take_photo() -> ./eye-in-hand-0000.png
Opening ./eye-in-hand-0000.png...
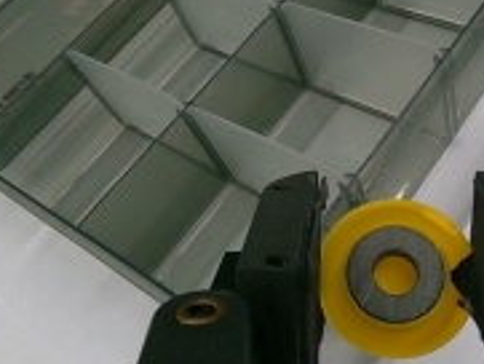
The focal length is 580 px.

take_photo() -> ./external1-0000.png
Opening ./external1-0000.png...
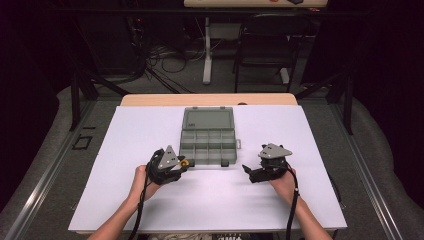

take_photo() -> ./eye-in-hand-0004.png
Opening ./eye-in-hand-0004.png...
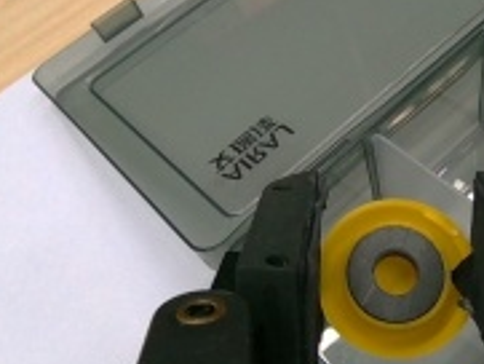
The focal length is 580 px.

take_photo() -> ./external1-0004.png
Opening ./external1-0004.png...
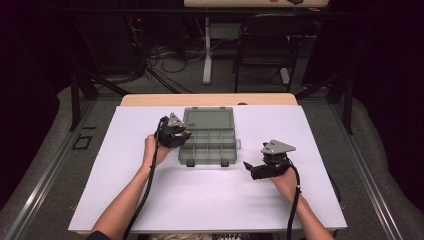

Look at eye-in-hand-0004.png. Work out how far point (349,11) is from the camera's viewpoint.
234 mm
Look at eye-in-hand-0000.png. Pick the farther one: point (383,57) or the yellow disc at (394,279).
point (383,57)
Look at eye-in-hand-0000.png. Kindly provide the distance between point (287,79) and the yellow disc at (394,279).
138 mm
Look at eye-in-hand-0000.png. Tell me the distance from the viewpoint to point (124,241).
190 mm
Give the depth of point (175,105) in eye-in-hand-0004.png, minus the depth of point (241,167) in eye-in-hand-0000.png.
33 mm
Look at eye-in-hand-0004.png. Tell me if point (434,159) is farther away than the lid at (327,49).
no
